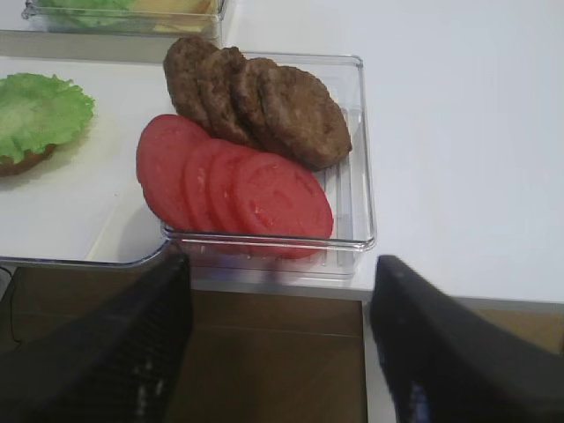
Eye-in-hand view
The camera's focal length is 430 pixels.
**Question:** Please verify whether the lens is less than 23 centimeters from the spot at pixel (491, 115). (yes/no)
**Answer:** no

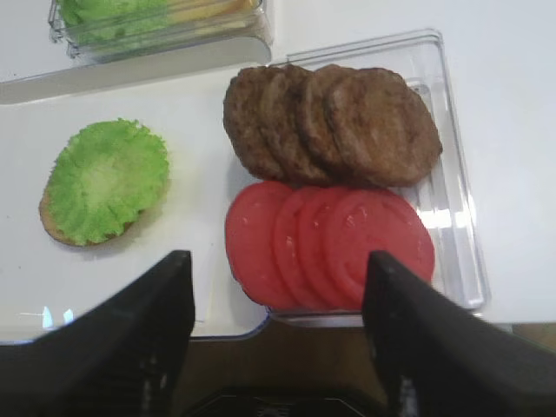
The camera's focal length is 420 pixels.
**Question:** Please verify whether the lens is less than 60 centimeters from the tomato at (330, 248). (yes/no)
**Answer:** yes

